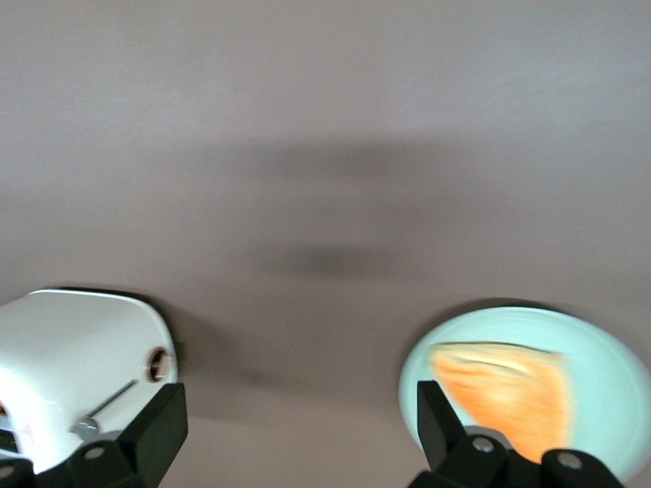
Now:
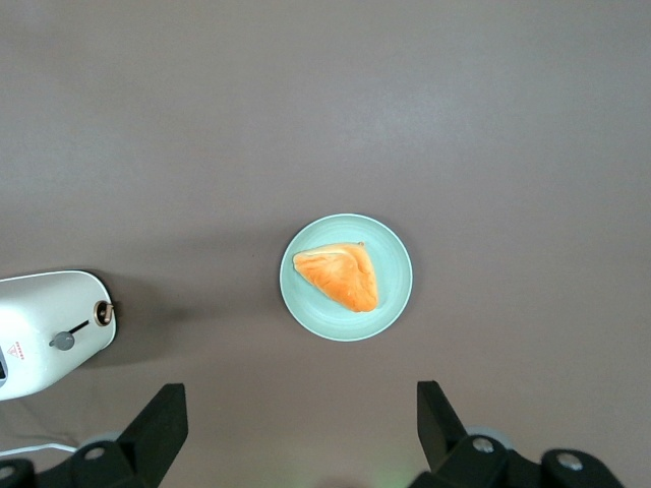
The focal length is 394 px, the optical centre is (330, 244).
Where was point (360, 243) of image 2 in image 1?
[555, 354]
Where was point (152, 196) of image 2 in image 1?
[234, 217]
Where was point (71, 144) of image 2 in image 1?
[137, 128]
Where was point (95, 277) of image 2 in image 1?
[152, 309]
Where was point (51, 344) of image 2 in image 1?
[70, 430]
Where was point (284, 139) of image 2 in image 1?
[453, 160]
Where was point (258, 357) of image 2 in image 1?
[351, 459]
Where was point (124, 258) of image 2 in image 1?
[192, 292]
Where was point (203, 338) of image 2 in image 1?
[282, 414]
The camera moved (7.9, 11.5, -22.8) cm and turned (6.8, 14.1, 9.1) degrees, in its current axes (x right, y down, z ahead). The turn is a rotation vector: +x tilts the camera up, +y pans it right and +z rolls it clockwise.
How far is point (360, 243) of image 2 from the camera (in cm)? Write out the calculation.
In image 1: (555, 354)
Lens distortion: small
Without the rotation = (555, 354) rotated by (-6.8, -14.1, -9.1) degrees = (462, 364)
Parallax in y = 364 − 243 = 121 px
Pixels from centre = 364 − 244 = 120 px
Depth = (focal length × move down − pixels from centre × move ahead) / parallax = (394 × 11.5 − 120 × (-22.8)) / 121 = (4531 − (-2736)) / 121 = 7267 / 121 = 60.1 cm
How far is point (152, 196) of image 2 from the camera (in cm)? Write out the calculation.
In image 1: (234, 217)
Lens distortion: small
Without the rotation = (234, 217) rotated by (-6.8, -14.1, -9.1) degrees = (123, 289)
Parallax in y = 289 − 196 = 93 px
Pixels from centre = 289 − 244 = 45 px
Depth = (focal length × move down − pixels from centre × move ahead) / parallax = (394 × 11.5 − 45 × (-22.8)) / 93 = (4531 − (-1026)) / 93 = 5557 / 93 = 59.8 cm
